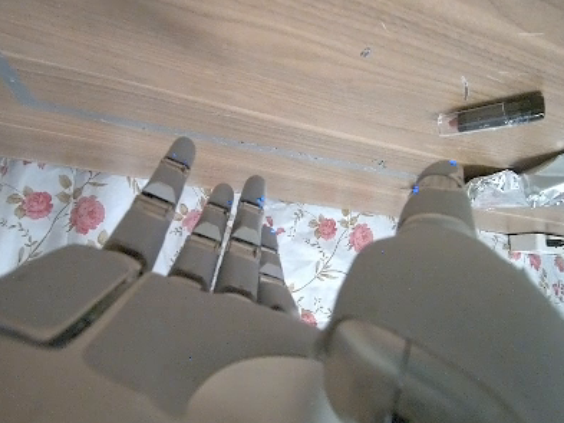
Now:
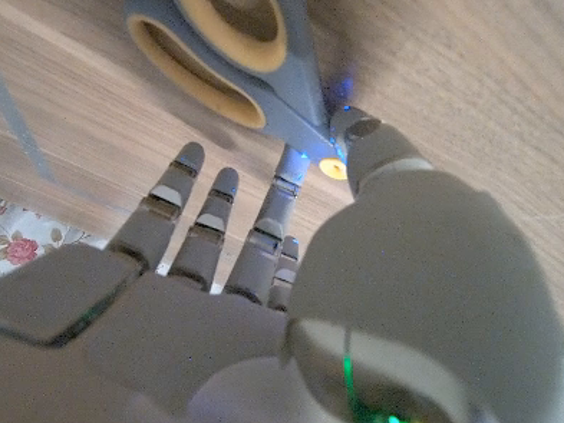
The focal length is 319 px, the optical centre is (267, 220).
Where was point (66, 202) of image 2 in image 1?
[60, 133]
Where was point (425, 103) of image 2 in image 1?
out of view
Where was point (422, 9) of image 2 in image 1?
out of view
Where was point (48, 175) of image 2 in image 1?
[28, 97]
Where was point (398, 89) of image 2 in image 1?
out of view
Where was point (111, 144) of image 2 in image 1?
[75, 5]
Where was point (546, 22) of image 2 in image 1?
out of view
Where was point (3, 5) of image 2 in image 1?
out of view
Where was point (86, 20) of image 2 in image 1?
out of view
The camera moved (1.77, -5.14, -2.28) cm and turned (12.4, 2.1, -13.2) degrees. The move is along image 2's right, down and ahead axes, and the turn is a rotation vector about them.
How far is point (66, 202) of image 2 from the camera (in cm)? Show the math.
In image 1: (60, 133)
Lens distortion: small, but non-square pixels can throw off triangulation
Estimated depth ≈ 44.8 cm
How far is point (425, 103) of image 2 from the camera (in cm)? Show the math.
In image 1: out of view, so can't triangulate
Estimated depth ≈ 13.0 cm
